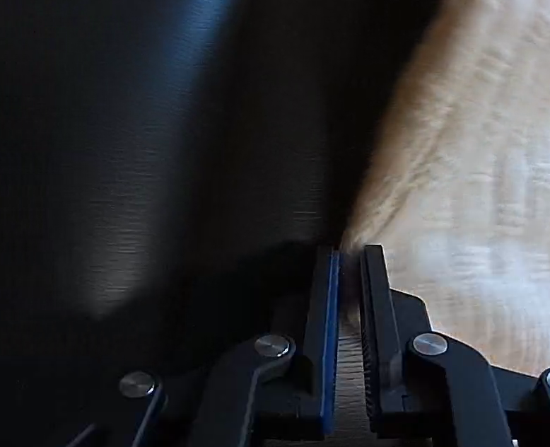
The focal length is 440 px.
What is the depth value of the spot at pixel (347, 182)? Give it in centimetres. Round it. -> around 15 cm
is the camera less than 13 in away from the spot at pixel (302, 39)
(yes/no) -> yes
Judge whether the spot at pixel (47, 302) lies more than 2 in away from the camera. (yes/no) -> yes
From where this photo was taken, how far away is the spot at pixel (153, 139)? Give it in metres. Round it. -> around 0.14 m
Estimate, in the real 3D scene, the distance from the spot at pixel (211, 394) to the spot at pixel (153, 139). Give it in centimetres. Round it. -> around 9 cm
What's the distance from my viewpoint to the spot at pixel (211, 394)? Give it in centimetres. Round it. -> around 7 cm
